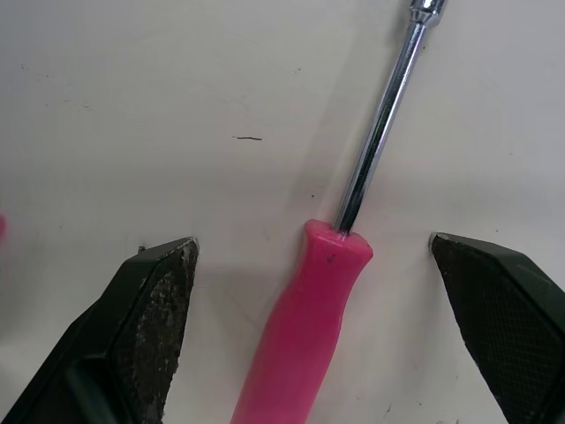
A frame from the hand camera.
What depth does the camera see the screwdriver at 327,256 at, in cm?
Roughly 9.0 centimeters
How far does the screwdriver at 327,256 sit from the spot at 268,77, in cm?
Roughly 4.9 centimeters
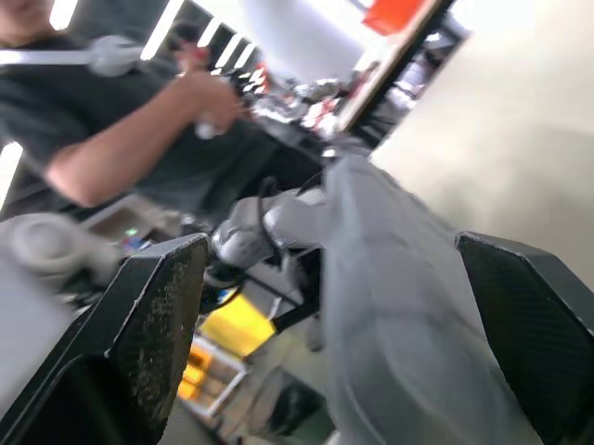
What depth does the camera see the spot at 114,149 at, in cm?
Roughly 63.7 centimeters
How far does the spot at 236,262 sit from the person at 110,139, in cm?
Roughly 40.2 centimeters
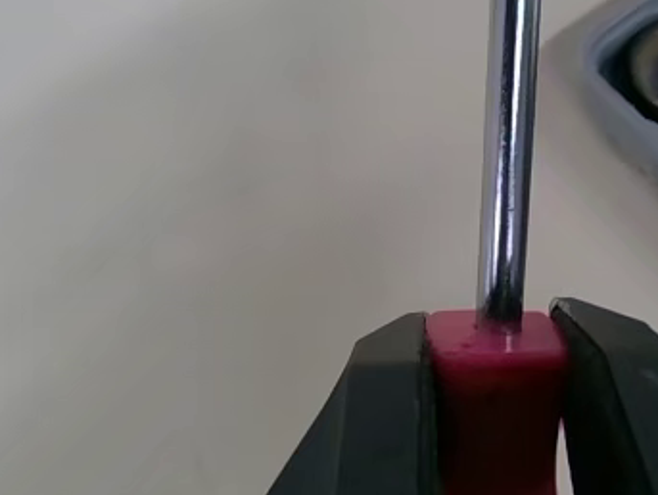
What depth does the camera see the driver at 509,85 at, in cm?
Roughly 8.7 centimeters
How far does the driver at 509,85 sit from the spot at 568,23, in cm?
Roughly 16.3 centimeters
